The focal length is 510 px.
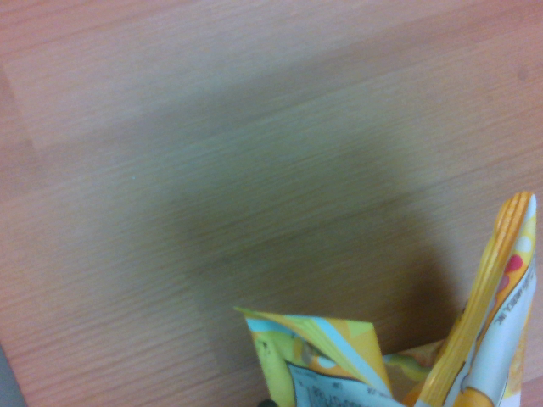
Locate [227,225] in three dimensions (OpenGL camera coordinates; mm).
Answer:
(-14, -9, -164)

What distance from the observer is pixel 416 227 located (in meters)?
0.17

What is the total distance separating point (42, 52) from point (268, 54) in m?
0.07

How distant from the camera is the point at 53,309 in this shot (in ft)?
0.53

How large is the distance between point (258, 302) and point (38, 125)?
8.6 centimetres

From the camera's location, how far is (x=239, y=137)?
0.16 m

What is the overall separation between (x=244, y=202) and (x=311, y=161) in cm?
2.5

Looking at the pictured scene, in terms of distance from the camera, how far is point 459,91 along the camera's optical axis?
0.540 feet

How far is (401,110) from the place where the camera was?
0.537 feet

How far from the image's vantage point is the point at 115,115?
15.5 centimetres

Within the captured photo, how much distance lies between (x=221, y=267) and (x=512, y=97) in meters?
0.11

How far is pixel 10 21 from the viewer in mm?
148

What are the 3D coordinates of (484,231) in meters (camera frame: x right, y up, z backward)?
(0.070, -0.011, -0.172)

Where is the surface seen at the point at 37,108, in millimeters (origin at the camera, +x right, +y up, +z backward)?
(-69, 26, -153)

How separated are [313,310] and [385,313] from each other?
0.03 m

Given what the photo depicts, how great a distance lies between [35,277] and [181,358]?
0.05 metres

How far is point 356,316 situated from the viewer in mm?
172

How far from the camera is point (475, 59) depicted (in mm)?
164
